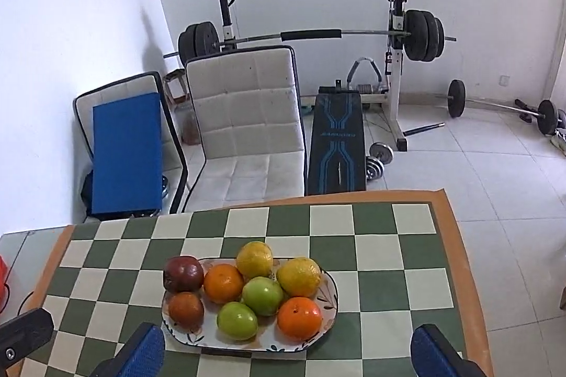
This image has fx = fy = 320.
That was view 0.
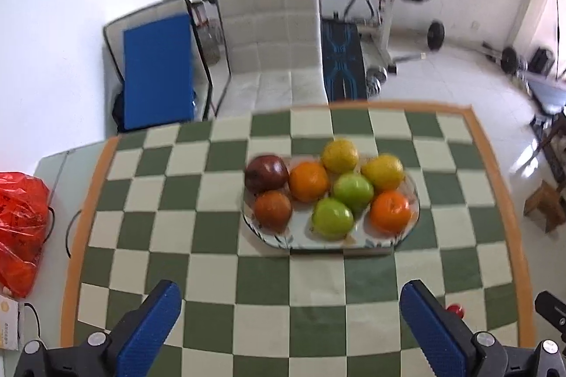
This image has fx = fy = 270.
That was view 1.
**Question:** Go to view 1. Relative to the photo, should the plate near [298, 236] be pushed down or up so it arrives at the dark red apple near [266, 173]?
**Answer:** Up

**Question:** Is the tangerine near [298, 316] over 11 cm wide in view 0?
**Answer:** Nope

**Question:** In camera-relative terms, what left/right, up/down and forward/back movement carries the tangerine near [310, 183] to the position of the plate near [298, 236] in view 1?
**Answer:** 1.7 cm to the left, 7.8 cm down, 0.9 cm forward

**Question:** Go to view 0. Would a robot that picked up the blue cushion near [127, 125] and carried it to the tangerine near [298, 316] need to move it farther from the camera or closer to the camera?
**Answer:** Closer

